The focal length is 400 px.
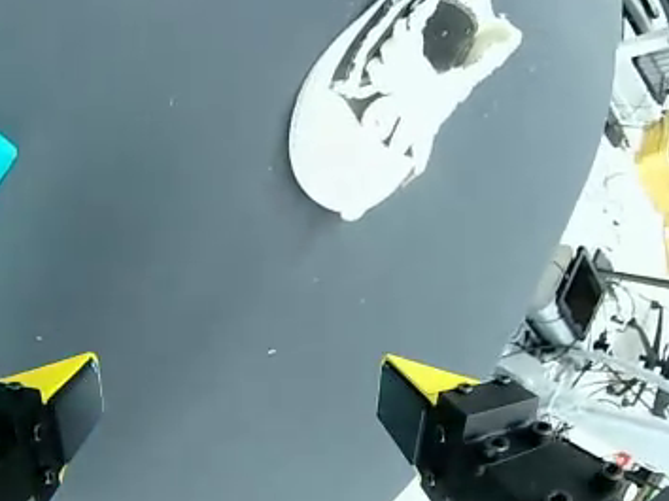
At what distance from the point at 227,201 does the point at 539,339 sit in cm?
126.6

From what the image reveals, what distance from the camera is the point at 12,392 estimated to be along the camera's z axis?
5.8 cm

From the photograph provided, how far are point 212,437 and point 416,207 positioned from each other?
0.836 ft

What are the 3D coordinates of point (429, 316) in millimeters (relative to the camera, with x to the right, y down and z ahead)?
(87, 59, 352)

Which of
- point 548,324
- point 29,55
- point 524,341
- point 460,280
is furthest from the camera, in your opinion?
point 524,341

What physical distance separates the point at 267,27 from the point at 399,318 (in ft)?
0.857

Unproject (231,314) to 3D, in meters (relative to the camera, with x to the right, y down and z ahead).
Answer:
(-0.075, 0.048, 0.287)

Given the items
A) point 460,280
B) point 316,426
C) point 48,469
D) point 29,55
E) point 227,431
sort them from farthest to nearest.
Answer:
1. point 460,280
2. point 316,426
3. point 227,431
4. point 29,55
5. point 48,469

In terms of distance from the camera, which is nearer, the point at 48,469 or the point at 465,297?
the point at 48,469

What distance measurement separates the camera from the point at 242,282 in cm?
28.8

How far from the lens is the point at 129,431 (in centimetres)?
26.8

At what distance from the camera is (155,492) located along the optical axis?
281 mm

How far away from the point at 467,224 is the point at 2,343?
0.408m

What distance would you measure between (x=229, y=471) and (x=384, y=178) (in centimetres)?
27.1

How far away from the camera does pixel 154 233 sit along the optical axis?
26.1 centimetres

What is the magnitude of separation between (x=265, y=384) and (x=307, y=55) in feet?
0.859

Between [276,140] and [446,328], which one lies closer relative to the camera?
[276,140]

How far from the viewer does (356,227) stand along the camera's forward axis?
315mm

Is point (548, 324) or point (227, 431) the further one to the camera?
point (548, 324)

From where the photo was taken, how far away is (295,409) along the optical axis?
316 mm

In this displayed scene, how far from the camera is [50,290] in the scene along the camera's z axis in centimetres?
23.6

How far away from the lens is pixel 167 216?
0.263 m

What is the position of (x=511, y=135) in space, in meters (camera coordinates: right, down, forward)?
(0.185, -0.110, 0.369)
